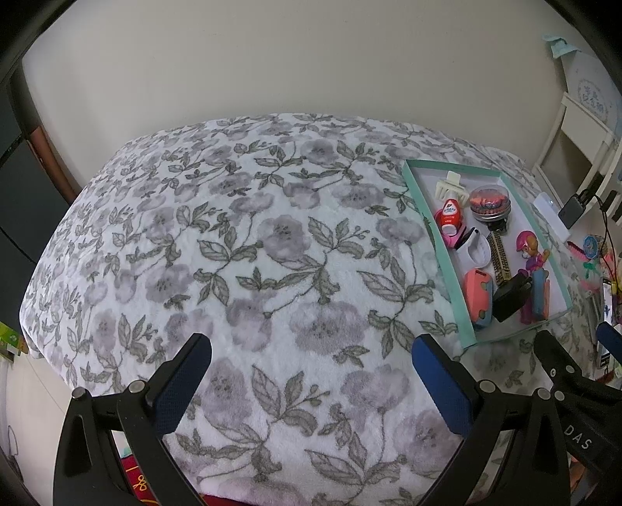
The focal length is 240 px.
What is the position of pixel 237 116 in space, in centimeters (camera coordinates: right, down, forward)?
(-20.0, -41.5, 54.3)

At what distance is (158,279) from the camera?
28.5 cm

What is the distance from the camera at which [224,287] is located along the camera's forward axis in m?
0.275

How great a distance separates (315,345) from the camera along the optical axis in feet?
0.773

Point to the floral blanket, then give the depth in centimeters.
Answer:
(241, 249), 30.3 centimeters

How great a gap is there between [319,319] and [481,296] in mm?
193

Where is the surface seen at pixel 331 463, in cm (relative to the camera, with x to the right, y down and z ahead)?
(2.1, 18.5, 17.0)

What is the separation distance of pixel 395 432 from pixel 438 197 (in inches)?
13.07

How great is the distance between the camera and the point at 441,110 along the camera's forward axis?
1.421 feet

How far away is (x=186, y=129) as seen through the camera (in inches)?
21.41

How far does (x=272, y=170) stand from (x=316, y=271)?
21.7 centimetres

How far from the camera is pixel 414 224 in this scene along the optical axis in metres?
0.311

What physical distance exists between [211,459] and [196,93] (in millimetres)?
794

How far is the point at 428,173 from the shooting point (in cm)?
36.2

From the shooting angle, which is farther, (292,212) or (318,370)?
(292,212)

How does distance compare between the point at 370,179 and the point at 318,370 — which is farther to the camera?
the point at 370,179

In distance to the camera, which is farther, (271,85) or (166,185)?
(271,85)

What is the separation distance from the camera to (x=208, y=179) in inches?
15.40
